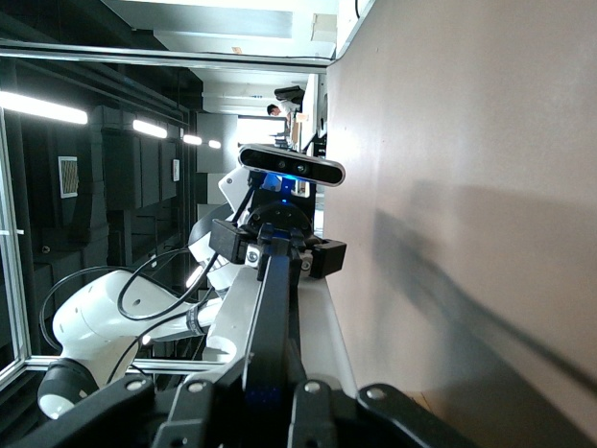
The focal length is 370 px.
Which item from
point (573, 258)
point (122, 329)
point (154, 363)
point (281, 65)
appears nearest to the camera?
point (573, 258)

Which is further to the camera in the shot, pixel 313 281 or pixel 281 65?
pixel 281 65

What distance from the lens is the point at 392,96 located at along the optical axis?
0.52 metres

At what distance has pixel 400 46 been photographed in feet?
1.61

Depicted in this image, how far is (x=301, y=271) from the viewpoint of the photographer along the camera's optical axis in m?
0.30

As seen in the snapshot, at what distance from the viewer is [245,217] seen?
33.8cm

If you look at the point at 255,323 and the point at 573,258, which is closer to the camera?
the point at 255,323

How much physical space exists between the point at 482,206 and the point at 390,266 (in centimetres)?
24.4

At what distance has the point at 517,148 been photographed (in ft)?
0.78

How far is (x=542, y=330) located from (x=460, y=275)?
0.337 ft

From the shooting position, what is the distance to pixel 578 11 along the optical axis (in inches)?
7.53

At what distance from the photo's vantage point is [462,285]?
1.005ft

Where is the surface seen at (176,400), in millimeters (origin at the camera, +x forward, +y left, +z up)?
(109, 36, -52)

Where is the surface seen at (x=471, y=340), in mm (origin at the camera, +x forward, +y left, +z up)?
(288, -136, -91)

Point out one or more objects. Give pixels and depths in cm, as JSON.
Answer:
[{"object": "handle", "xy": [277, 309], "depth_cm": 17.2}]

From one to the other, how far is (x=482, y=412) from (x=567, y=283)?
13.2 cm

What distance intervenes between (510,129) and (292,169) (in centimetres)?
18.2

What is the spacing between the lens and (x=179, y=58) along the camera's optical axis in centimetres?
123.1
